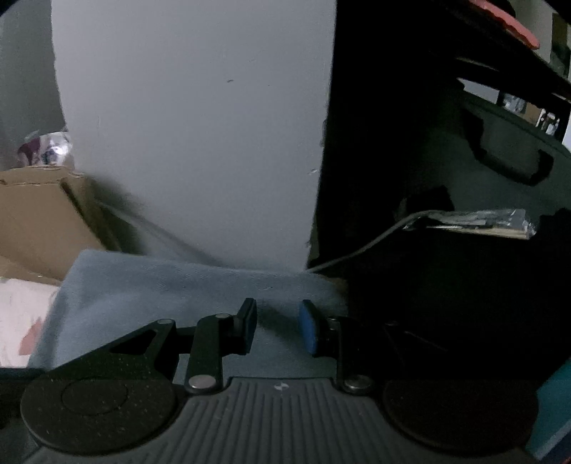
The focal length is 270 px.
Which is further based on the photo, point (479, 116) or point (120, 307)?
point (479, 116)

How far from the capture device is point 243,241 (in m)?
0.248

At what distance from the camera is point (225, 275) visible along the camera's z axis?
0.557 ft

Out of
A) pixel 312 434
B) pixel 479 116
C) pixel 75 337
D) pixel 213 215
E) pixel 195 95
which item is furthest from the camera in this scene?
pixel 479 116

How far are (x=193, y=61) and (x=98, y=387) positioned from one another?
19.1 centimetres

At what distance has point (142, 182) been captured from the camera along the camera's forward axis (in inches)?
8.17

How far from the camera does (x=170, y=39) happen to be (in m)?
0.132

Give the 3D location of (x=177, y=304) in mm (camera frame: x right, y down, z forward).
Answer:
(-69, 39, 155)

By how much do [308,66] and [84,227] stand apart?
25.1cm

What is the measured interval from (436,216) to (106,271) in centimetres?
38.3

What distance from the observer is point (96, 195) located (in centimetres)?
21.5

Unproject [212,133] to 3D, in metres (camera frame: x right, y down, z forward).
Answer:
(-0.056, -0.082, 0.182)

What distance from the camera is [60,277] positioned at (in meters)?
0.277

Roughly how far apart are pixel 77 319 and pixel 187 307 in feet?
0.276

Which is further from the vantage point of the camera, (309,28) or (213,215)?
(213,215)

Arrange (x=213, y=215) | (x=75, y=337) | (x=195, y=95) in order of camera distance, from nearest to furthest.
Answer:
(x=75, y=337) → (x=195, y=95) → (x=213, y=215)

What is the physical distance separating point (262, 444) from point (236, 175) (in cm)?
19.4

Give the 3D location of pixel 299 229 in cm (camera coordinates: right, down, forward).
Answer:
(1.2, -1.2, 24.1)

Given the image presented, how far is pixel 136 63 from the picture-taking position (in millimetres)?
140

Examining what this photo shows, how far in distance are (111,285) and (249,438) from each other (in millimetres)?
164

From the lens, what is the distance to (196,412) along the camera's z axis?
4.5cm

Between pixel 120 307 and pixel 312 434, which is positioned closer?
pixel 312 434

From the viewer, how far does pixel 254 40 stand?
138 millimetres
